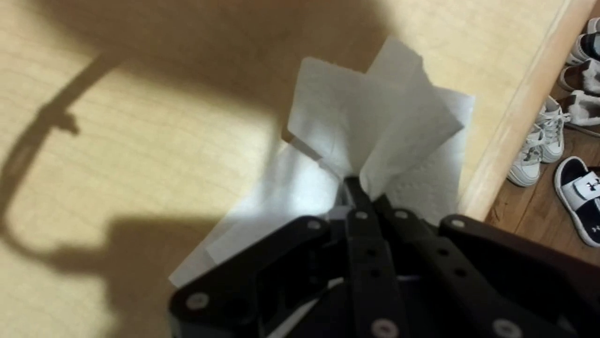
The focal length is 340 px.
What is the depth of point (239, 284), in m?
0.092
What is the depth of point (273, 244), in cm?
10.9
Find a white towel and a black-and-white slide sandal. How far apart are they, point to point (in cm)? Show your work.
White towel: pixel (342, 103), depth ~ 16.3 cm
Black-and-white slide sandal: pixel (581, 202), depth ~ 102.8 cm
Gap across the image ~ 82.6 cm
Depth gap = 102.8 - 16.3 = 86.5 cm
Distance = sqrt(gap across the image**2 + depth gap**2) = sqrt(82.6**2 + 86.5**2) = 119.6 cm
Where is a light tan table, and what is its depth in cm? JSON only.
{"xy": [188, 165], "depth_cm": 17.3}
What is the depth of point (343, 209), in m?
0.145
